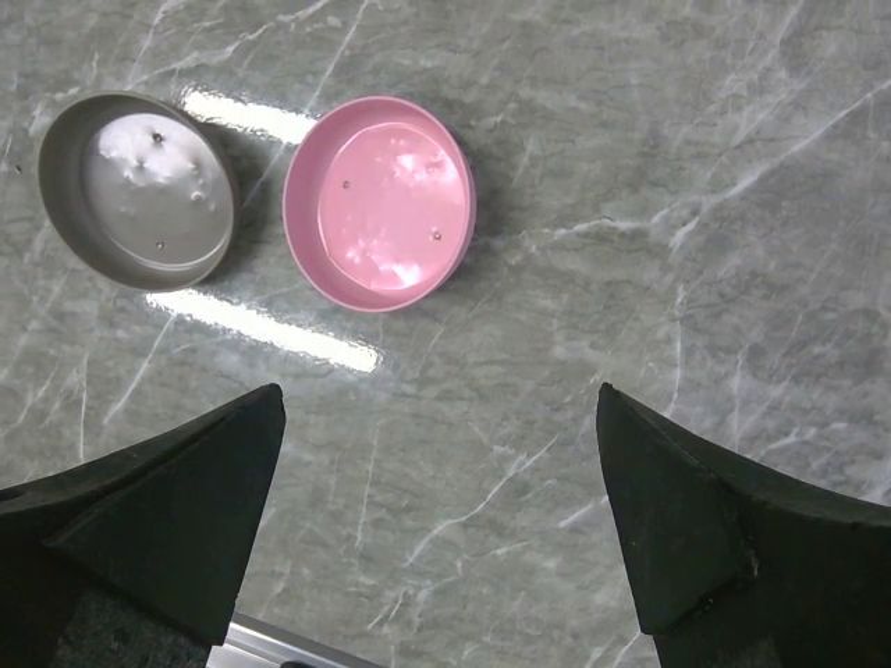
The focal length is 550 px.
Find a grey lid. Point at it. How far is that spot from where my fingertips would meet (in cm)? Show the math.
Where the fingertips would meet: pixel (436, 399), depth ~ 14.9 cm
Grey lid: pixel (137, 188), depth ~ 32.8 cm
Forward = object depth - fingertip depth = 32.8 - 14.9 = 17.9 cm
Right of the fingertips ~ -18.8 cm
Down from the fingertips ~ -10.5 cm
Distance = sqrt(forward**2 + right**2 + down**2) = sqrt(17.9**2 + (-18.8)**2 + (-10.5)**2) = 28.0 cm
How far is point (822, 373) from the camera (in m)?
0.30
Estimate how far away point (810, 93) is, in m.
0.28
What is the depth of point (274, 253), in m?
0.33
